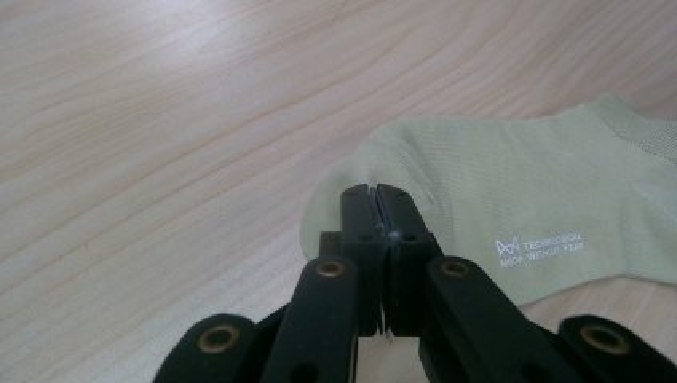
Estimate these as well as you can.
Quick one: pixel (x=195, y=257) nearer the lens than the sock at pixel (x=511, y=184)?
yep
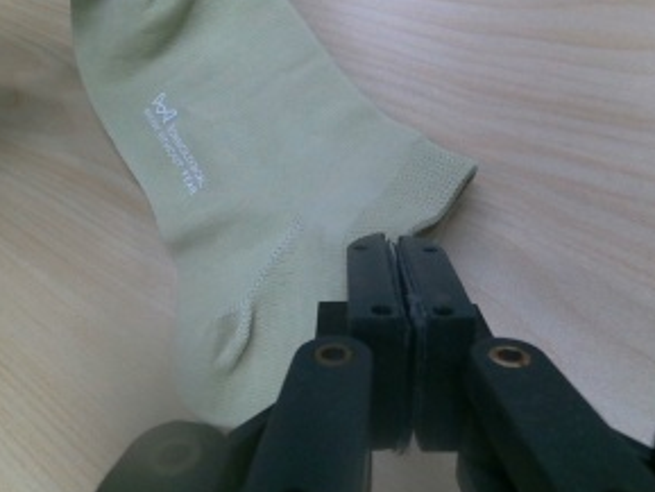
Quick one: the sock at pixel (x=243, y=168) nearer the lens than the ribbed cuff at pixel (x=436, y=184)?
nope
